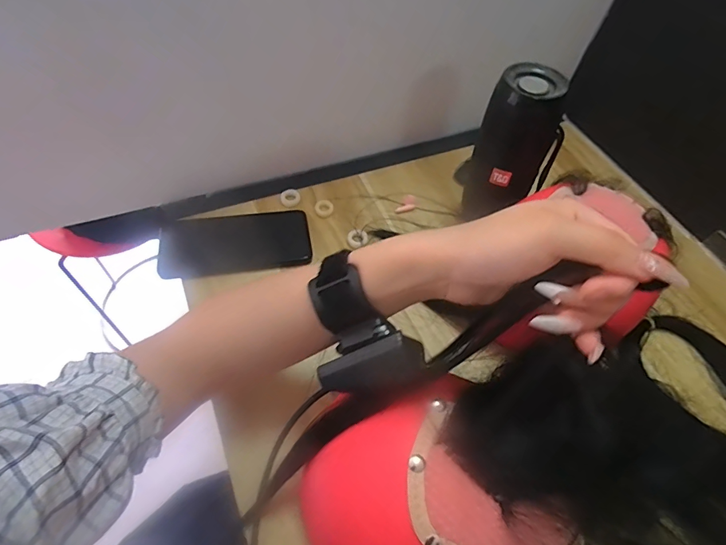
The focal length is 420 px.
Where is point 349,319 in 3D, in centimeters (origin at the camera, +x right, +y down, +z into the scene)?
(-0.9, 3.0, 27.3)

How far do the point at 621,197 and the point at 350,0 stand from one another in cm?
30.5

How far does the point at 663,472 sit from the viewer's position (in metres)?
0.353

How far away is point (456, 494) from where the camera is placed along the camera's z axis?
24.0 centimetres

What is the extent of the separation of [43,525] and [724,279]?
0.661m

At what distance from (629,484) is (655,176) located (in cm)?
40.3

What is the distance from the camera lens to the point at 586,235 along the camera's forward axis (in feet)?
0.684

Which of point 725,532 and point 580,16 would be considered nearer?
point 725,532

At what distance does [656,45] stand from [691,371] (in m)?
0.389

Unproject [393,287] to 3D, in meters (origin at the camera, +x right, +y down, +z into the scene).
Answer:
(0.019, 0.009, 0.261)

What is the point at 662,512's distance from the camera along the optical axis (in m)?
0.340

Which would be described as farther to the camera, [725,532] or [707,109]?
[707,109]

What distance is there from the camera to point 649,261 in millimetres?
206

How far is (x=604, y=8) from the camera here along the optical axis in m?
0.527

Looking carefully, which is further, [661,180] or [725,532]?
[661,180]

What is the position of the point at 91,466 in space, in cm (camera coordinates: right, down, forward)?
(-14.1, 10.1, 21.8)

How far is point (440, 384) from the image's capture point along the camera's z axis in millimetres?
280

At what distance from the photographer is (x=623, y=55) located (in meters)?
0.536

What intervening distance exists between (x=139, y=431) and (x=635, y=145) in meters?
0.642

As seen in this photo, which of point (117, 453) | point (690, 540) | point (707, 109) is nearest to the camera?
point (117, 453)

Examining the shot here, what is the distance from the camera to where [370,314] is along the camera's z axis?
10.76 inches

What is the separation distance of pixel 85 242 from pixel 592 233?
906 millimetres

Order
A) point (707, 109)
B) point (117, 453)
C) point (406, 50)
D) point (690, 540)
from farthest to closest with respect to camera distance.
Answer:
point (707, 109), point (406, 50), point (690, 540), point (117, 453)
